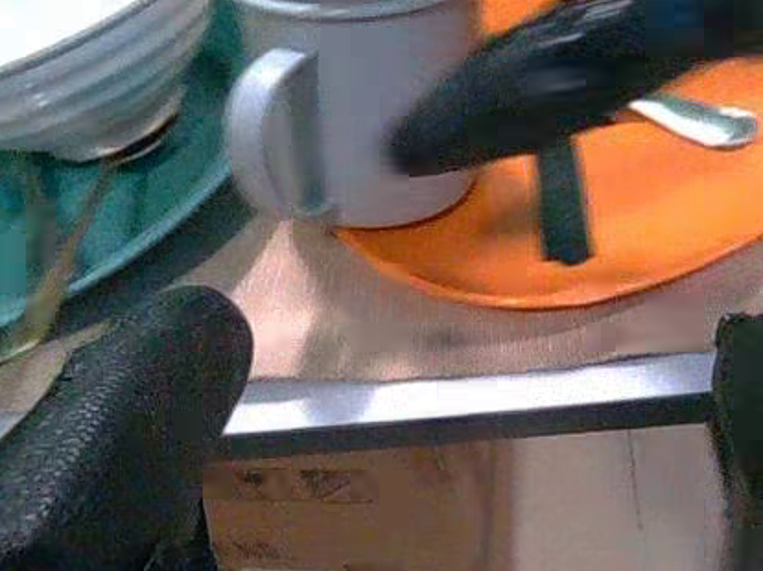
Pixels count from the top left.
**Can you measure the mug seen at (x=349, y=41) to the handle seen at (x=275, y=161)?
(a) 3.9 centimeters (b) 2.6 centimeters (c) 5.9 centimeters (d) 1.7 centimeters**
a

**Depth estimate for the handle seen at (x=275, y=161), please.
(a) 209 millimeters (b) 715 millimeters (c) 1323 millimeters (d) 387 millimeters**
a

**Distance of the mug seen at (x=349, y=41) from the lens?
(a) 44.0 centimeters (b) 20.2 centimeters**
b

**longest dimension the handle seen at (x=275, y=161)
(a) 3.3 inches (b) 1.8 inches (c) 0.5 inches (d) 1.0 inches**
b

